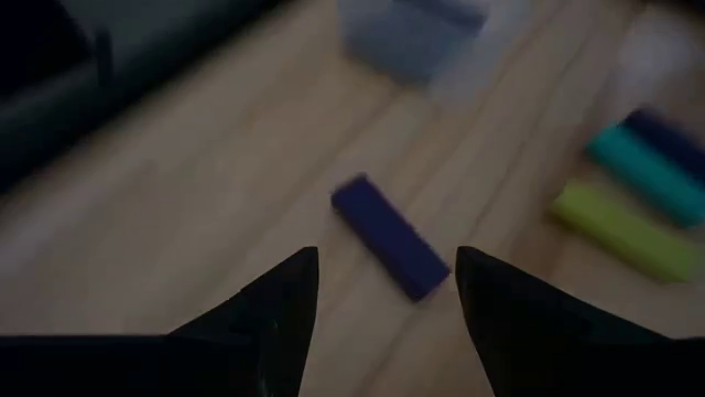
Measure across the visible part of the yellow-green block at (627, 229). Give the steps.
Real span ≈ 2.6 cm
Edge pixels: (615, 253), (636, 215)
Apparent span = √((636 - 615)² + (253 - 215)²) = 43 px
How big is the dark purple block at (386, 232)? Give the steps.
Real span ≈ 7.5 cm
Edge pixels: (346, 184), (433, 288)
Apparent span = √((433 - 346)² + (288 - 184)²) = 136 px
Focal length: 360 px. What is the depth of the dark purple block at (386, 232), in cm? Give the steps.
Depth = focal length · real span / apparent span = 360 · 7.5 / 136 = 19.9 cm
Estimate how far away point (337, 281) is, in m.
0.193
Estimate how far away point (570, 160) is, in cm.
24.1
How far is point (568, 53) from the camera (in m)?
0.293
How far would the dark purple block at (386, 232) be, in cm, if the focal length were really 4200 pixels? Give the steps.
Depth = focal length · real span / apparent span = 4200 · 7.5 / 136 = 231.6 cm
